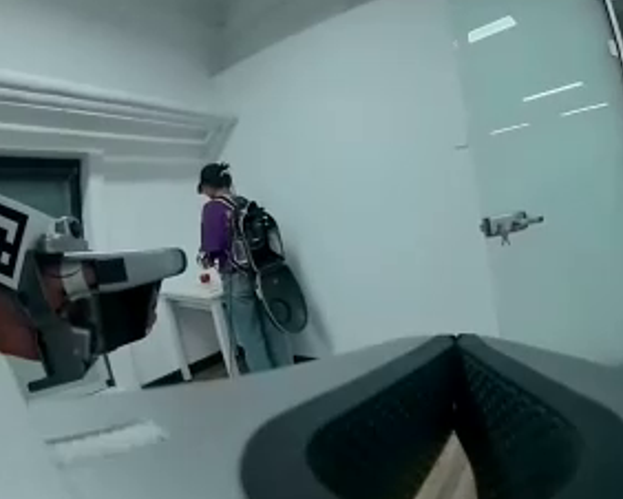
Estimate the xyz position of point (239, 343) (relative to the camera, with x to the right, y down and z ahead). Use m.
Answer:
(-0.482, 0.612, 2.363)

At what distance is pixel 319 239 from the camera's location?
2426mm

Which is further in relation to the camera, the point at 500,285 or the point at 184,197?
the point at 184,197

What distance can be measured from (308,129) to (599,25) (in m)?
1.98

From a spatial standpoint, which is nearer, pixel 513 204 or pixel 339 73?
pixel 513 204

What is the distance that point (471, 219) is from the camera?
1.69 metres

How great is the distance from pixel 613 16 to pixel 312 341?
2883 mm

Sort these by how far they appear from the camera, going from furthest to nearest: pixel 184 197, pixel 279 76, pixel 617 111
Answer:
pixel 184 197, pixel 279 76, pixel 617 111

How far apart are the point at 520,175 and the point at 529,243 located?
0.883 ft

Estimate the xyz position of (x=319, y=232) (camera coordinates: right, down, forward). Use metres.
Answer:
(0.051, -0.113, 2.414)

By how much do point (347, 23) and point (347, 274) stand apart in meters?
1.75

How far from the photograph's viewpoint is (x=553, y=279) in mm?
1068

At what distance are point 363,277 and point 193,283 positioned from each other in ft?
4.77

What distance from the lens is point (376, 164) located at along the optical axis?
202.8 cm

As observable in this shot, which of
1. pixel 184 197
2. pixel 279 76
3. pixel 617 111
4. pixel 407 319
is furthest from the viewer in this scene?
pixel 184 197

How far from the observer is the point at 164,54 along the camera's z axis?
109.00 inches

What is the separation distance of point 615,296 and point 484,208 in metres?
0.78

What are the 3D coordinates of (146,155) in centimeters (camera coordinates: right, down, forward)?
(-139.1, -69.8, 281.4)

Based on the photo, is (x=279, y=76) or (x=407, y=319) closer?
(x=407, y=319)

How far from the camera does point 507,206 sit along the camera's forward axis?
3.465 ft

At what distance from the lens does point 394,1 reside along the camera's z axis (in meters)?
1.76

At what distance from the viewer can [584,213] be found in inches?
40.64

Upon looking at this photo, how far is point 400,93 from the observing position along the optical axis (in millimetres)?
1838
